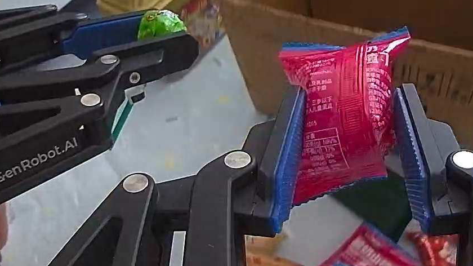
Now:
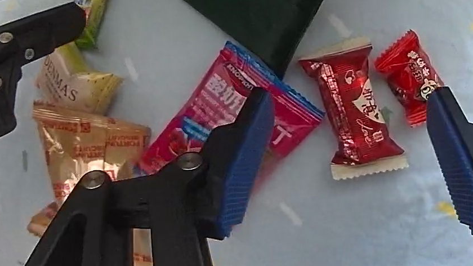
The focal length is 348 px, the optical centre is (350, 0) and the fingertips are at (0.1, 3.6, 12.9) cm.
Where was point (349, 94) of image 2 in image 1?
[437, 248]
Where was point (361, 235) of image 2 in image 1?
out of view
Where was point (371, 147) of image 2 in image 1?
out of view
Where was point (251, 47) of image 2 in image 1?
[378, 225]
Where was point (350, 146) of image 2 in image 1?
out of view
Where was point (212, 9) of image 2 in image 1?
[351, 203]
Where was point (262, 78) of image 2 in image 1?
[385, 241]
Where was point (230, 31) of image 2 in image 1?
[363, 216]
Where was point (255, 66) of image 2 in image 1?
[381, 235]
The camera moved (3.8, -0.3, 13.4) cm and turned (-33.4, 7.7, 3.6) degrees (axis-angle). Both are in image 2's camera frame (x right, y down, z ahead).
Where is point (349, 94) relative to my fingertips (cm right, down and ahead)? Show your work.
In image 1: (437, 248)
Lens distortion: too large to triangulate
Depth by eye ≈ 14.1 cm
Right of the camera = (x - centre x) × depth / focal length = (349 - 350) × 14.1 / 348 = 0.0 cm
Down from the camera = (y - centre y) × depth / focal length = (94 - 0) × 14.1 / 348 = 3.8 cm
From the fingertips = (right, down, depth) - fingertips = (0.0, 3.8, 14.1) - (0.1, 3.6, 12.9) = (-0.1, 0.2, 1.2) cm
Between the fingers? maybe
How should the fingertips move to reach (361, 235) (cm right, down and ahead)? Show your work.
In image 1: out of view, so can't triangulate
Depth by eye ≈ 13.4 cm
Right of the camera ≈ 0.5 cm
Down from the camera ≈ 10.9 cm
From the fingertips = (right, down, depth) - fingertips = (0.5, 10.9, 13.4) - (0.1, 3.6, 12.9) = (0.4, 7.3, 0.5) cm
Between the fingers? no
